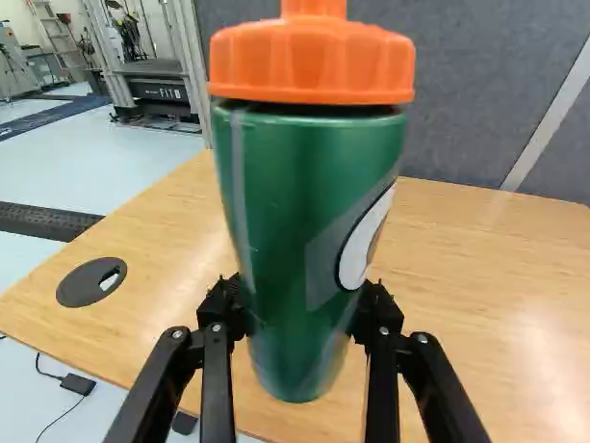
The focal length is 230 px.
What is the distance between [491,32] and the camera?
0.439 m

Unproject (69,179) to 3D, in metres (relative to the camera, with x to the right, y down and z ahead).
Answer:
(-1.857, -0.345, 1.900)

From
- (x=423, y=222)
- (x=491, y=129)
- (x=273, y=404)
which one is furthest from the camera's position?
(x=491, y=129)

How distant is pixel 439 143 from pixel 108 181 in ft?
7.525

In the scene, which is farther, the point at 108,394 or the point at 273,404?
the point at 108,394

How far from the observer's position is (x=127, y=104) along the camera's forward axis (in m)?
2.639

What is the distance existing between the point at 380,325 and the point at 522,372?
287mm

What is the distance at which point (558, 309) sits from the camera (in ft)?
1.045

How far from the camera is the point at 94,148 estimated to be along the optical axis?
2.387 m

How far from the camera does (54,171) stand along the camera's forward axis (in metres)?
2.010

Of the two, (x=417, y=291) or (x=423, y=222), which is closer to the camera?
(x=417, y=291)

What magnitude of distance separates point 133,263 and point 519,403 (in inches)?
21.56

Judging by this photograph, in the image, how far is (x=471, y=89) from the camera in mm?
500

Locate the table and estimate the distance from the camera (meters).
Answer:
[482,271], 0.374 meters

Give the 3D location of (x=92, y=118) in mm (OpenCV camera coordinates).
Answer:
(-2746, -1393, 3160)

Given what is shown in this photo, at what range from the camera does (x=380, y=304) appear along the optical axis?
0.460 feet

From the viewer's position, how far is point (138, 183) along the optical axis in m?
1.868

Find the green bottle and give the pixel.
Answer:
(310, 202)

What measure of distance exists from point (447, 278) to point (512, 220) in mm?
280

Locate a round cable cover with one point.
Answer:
(92, 282)
